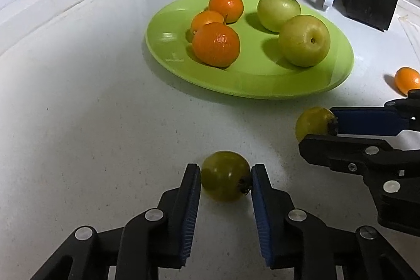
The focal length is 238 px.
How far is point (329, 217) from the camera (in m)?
0.125
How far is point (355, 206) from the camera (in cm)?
12.9
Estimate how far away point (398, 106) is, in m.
0.119
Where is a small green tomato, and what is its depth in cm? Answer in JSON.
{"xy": [224, 175], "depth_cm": 11.5}
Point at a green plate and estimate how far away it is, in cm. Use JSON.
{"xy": [251, 84], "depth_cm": 17.8}
